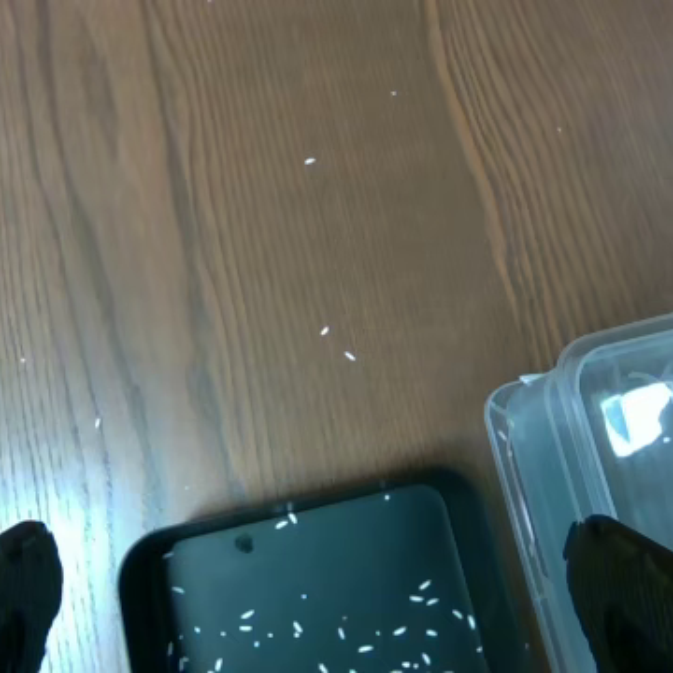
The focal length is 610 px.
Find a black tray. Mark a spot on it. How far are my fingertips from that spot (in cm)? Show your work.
Where the fingertips would meet: at (303, 553), depth ≈ 9.5 cm
Black tray: at (318, 563), depth ≈ 33.1 cm
Forward = object depth - fingertip depth = 33.1 - 9.5 = 23.6 cm
Right of the fingertips ≈ 0.6 cm
Down from the fingertips ≈ 9.0 cm
Distance = √(forward² + right² + down²) = √(23.6² + 0.6² + 9.0²) = 25.3 cm
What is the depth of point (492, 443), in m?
0.353
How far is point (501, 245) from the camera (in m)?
0.382
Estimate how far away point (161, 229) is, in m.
0.368
